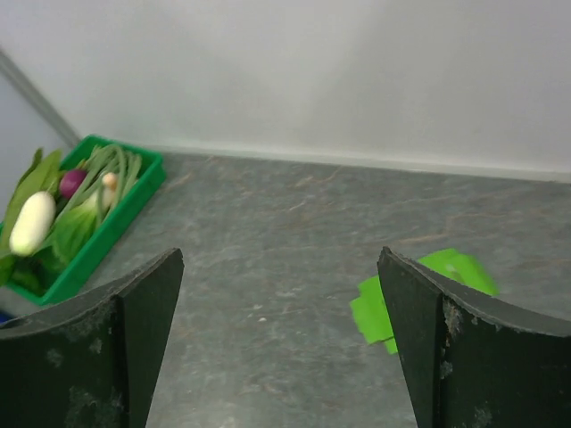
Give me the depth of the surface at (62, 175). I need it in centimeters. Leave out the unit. 73.6
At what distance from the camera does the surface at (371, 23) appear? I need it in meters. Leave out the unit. 0.514
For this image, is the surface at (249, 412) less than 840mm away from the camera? yes
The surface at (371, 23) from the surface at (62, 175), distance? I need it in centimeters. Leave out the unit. 67.3
